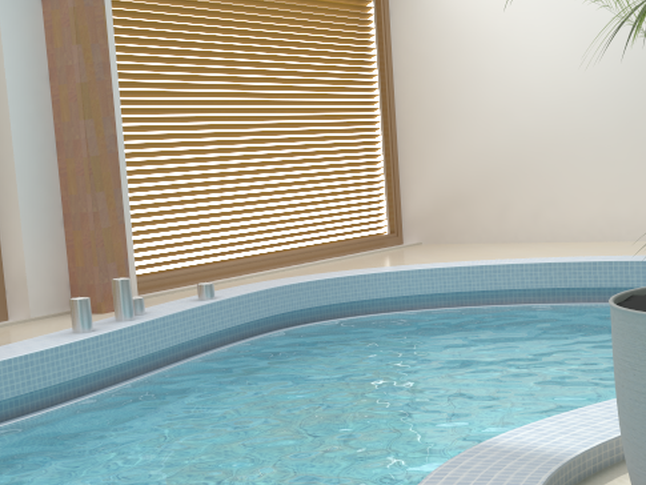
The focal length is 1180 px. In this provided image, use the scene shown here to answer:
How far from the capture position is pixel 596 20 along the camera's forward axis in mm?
11232

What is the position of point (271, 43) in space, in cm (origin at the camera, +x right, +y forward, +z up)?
(-48, 1127, 186)

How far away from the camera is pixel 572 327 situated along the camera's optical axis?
7.93 m

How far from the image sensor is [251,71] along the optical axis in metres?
11.0

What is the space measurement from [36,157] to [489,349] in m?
3.38

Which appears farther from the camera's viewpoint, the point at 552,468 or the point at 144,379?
the point at 144,379

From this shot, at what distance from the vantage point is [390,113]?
41.0 ft

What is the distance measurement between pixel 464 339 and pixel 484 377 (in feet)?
4.43

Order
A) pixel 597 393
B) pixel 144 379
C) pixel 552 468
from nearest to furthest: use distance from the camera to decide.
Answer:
pixel 552 468
pixel 597 393
pixel 144 379

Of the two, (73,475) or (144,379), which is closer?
(73,475)

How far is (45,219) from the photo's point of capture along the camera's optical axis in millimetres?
8322

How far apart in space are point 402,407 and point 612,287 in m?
3.58

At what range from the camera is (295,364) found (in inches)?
285

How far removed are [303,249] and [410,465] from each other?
21.6ft

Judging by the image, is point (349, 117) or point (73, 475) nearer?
point (73, 475)

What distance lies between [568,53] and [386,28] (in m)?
2.03

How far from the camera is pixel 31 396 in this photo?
6364mm

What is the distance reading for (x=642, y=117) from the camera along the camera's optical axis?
36.3ft

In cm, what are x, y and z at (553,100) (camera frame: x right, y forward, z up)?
(226, 1155, 139)

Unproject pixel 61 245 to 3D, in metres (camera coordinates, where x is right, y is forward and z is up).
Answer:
(-1.82, 8.43, -0.03)

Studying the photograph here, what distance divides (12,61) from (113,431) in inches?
132

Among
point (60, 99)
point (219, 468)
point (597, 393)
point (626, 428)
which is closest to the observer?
point (626, 428)

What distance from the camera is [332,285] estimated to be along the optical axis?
899 cm
